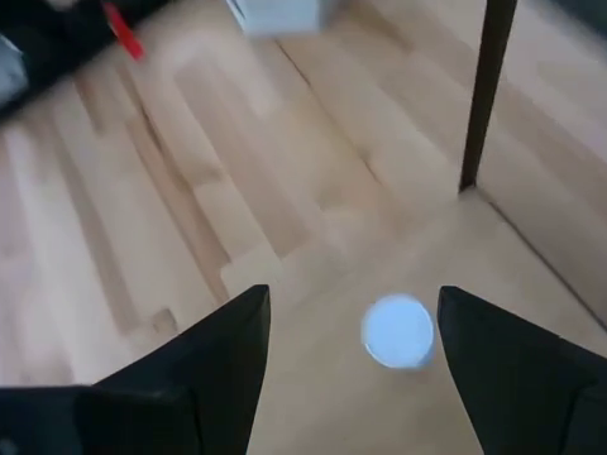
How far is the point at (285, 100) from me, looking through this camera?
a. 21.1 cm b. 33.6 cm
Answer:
b
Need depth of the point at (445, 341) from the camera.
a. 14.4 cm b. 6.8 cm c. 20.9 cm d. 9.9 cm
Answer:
d
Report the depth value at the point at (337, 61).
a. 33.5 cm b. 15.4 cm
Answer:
a
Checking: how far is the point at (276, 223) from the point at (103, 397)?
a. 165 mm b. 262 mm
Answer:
b
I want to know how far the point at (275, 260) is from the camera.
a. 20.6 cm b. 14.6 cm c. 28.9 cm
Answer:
c
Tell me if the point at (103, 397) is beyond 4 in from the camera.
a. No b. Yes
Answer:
a
